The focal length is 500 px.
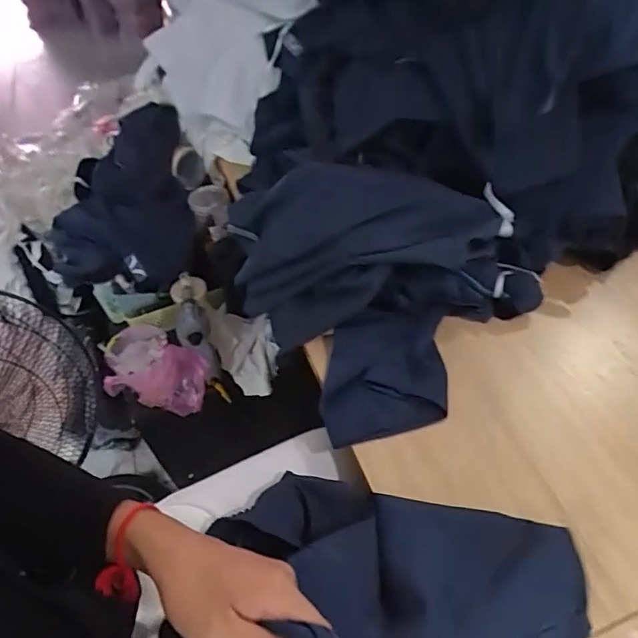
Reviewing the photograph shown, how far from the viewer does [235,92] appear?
93.9 cm

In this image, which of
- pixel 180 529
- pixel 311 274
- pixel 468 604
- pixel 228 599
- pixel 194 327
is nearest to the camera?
pixel 228 599

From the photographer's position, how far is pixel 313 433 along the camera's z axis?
684 millimetres

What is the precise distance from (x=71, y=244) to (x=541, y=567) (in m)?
1.119

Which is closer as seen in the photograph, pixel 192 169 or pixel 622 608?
pixel 622 608

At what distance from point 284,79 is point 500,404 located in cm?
68.8

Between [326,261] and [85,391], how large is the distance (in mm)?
1029

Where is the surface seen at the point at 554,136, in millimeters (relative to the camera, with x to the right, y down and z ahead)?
(311, -241, 661)

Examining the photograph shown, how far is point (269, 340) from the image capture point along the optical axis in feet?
3.745

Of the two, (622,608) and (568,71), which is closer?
(622,608)

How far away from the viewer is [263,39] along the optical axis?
0.903 m

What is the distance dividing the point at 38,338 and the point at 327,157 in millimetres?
1075

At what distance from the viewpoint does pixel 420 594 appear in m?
0.469

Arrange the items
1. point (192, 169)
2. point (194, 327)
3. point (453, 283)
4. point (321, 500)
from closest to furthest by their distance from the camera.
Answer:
1. point (321, 500)
2. point (453, 283)
3. point (194, 327)
4. point (192, 169)

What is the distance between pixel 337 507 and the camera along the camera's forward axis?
563 millimetres

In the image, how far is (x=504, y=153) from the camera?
0.672 metres

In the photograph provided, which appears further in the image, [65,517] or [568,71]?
[568,71]

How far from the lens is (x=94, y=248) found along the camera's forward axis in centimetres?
111.8

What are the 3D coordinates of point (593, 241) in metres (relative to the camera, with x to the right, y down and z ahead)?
(0.388, -0.110, 0.708)

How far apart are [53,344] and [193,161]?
2.147 feet

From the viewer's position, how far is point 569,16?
0.597 metres

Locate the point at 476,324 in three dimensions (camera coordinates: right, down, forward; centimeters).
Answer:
(22.2, 0.8, 70.4)

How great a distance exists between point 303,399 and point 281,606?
0.759 metres
